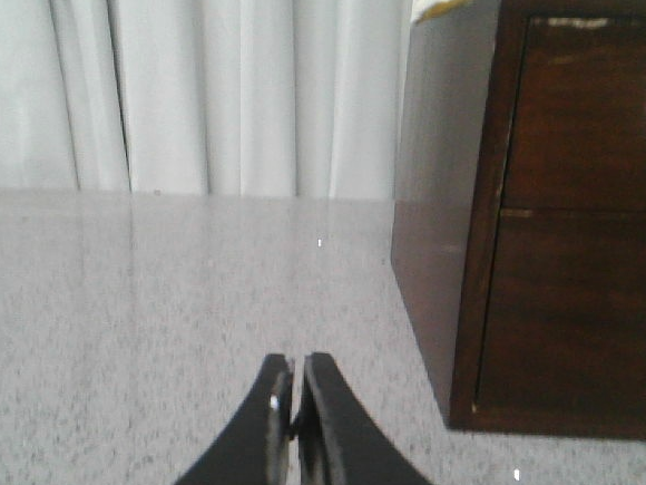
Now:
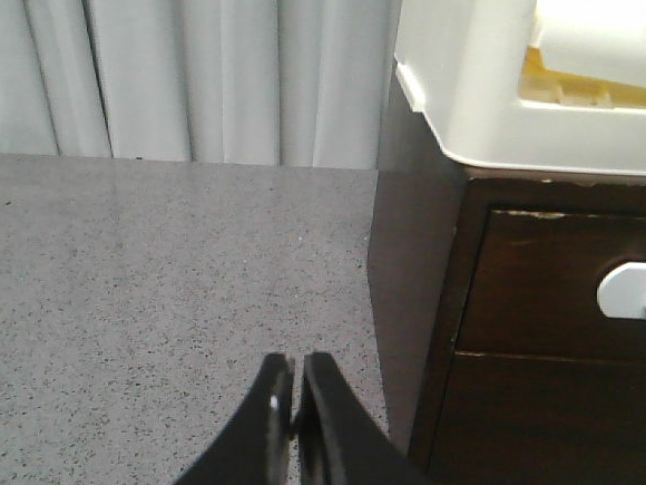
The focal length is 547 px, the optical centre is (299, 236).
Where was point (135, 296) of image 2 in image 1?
[146, 279]
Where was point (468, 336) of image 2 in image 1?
[514, 189]
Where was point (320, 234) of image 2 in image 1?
[339, 240]
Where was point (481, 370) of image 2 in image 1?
[532, 234]
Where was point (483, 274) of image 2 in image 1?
[526, 104]
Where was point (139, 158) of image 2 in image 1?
[157, 192]
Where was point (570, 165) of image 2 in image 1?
out of view
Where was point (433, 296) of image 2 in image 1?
[472, 149]
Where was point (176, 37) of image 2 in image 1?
[198, 70]
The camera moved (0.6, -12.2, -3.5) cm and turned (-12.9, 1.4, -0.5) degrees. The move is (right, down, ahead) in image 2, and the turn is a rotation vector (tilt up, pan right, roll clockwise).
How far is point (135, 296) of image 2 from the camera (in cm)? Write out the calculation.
Match in image 1: (146, 279)
Lens distortion: small
With the camera's turn undone = (146, 279) rotated by (12.9, -1.4, 0.5) degrees = (130, 154)
Parallax in y = 154 - 296 = -142 px
Pixels from centre = 154 - 236 = -82 px
Depth = (focal length * move down - pixels from centre * move ahead) / parallax = (547 * (-12.2) - (-82) * (-3.5)) / (-142) = (-6673.4 - 287) / (-142) = -6960.4 / (-142) = 49.0 cm
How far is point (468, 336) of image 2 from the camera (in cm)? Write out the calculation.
Match in image 1: (514, 189)
Lens distortion: small
With the camera's turn undone = (514, 189) rotated by (12.9, -1.4, 0.5) degrees = (509, 63)
Parallax in y = 63 - 336 = -273 px
Pixels from centre = 63 - 236 = -173 px
Depth = (focal length * move down - pixels from centre * move ahead) / parallax = (547 * (-12.2) - (-173) * (-3.5)) / (-273) = (-6673.4 - 605.5) / (-273) = -7278.9 / (-273) = 26.7 cm
